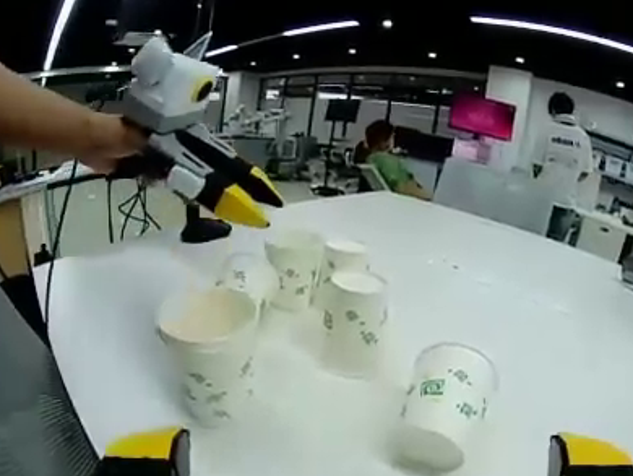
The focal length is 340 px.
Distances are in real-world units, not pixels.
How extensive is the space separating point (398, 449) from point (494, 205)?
3.632 ft

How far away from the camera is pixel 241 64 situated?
17.801 feet

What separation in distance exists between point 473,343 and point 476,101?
3022mm

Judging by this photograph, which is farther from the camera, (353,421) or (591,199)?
(591,199)

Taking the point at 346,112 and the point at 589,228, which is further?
the point at 346,112

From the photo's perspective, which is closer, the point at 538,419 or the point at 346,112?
the point at 538,419

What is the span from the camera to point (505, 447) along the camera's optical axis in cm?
21.0

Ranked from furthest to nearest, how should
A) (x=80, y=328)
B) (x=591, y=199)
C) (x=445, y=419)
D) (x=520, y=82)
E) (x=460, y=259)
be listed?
1. (x=520, y=82)
2. (x=591, y=199)
3. (x=460, y=259)
4. (x=80, y=328)
5. (x=445, y=419)

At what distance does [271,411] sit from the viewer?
0.827ft

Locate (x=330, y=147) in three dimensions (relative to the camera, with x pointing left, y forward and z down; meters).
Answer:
(-0.177, 4.876, -1.326)

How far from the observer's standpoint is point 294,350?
338mm

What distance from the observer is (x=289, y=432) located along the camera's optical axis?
0.761ft

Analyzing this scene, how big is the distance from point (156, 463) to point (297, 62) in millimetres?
6001

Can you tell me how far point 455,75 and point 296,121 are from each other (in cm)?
264.9

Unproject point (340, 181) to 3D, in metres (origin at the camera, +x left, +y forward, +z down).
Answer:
(-0.334, 4.983, -0.835)

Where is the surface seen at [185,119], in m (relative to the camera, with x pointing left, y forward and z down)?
(0.127, 0.298, -0.114)

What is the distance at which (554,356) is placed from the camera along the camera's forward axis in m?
0.335

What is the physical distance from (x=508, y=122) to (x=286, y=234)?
3057 millimetres

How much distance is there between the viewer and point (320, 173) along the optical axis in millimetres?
5140

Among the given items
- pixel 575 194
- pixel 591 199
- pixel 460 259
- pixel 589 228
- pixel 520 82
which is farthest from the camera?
pixel 520 82

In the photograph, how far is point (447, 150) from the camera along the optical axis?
4.564 m

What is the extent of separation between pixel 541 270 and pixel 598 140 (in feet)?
15.397

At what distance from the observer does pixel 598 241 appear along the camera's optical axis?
2.019 metres
